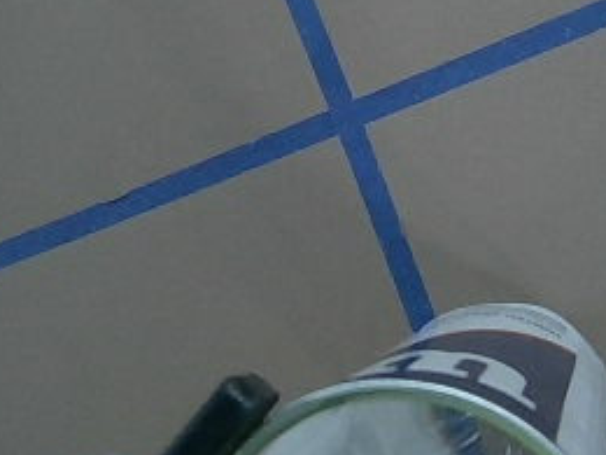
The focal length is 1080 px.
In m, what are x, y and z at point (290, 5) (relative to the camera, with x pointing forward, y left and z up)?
(0.398, 0.005, 0.083)

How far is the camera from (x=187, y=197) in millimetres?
410

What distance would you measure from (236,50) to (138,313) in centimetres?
10.8

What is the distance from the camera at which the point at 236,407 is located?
19.1cm

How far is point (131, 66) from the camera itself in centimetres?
41.3

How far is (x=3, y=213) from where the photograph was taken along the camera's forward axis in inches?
16.80

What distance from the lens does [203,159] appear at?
0.41m

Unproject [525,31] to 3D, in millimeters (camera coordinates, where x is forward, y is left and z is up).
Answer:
(380, -79, 70)

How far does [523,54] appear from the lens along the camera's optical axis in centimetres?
38.1

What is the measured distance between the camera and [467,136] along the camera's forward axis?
0.39 meters

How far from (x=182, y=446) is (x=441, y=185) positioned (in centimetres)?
21.7

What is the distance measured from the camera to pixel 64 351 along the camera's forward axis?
0.42 m

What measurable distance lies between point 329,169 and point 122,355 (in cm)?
10.9

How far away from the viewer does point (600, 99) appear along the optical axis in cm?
37.6

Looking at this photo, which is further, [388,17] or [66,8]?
[66,8]

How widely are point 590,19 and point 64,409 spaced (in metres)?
0.25

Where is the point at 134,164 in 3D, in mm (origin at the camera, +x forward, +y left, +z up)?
(414, 65, 24)

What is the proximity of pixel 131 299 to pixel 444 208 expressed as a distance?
0.12 meters

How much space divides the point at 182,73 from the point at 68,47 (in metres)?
0.05
